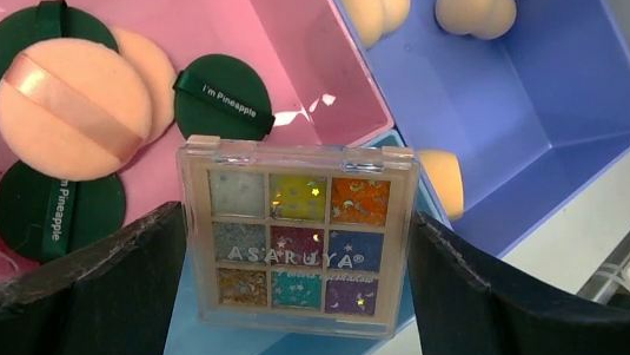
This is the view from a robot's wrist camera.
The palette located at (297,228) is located 11 mm from the end effector's fingertips.
